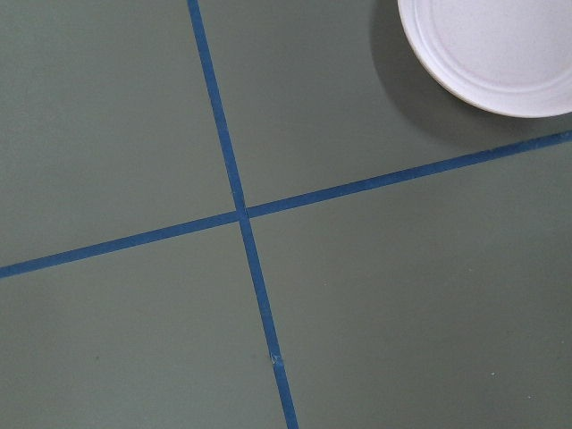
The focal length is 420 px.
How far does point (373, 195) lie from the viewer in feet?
1.258

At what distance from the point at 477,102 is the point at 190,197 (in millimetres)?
268

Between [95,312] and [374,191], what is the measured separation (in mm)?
281

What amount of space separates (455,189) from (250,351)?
0.785 feet

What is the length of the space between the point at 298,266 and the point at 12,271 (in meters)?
0.267

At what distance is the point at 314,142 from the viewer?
38.6 centimetres

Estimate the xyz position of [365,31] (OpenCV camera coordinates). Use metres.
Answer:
(0.074, -0.173, 0.389)

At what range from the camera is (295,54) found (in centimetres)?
38.9

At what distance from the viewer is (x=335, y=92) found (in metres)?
0.387

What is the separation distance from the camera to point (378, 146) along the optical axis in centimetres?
38.5

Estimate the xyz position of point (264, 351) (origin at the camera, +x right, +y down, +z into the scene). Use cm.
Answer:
(-2.0, 12.3, 38.0)

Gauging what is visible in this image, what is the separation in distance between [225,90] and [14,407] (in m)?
0.354

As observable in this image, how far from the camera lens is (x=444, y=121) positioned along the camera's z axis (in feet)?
1.262

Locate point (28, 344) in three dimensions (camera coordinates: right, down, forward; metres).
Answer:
(-0.240, 0.119, 0.385)

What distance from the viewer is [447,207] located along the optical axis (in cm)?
38.2

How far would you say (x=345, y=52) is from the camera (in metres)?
0.388

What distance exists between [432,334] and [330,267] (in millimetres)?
110

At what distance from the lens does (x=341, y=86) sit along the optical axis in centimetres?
38.7
